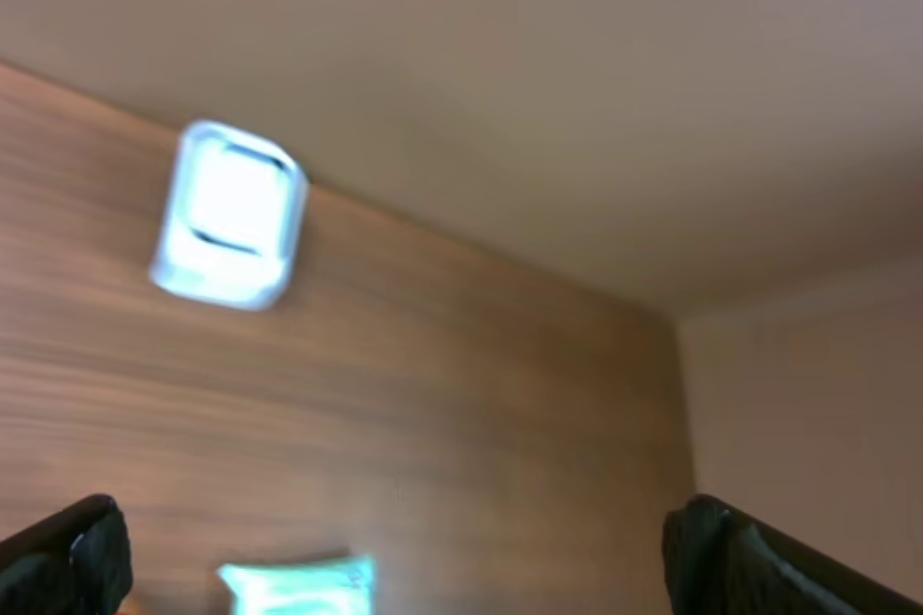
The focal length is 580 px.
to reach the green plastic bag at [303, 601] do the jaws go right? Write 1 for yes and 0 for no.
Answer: 0
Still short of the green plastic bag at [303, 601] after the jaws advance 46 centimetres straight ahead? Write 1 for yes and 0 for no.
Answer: 0
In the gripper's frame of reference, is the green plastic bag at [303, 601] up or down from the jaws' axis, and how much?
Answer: down: 31.7 centimetres
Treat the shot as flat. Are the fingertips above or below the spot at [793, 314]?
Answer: below
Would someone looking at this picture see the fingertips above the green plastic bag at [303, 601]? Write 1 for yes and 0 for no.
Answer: 1
